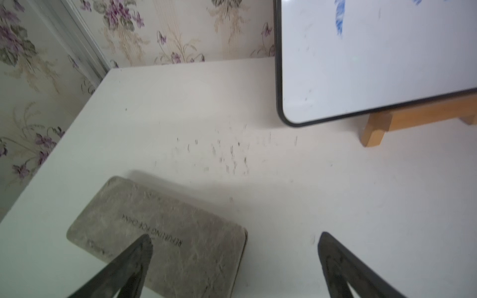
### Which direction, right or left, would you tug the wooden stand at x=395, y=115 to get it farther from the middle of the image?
right

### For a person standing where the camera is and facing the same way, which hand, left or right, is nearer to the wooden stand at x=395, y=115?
right

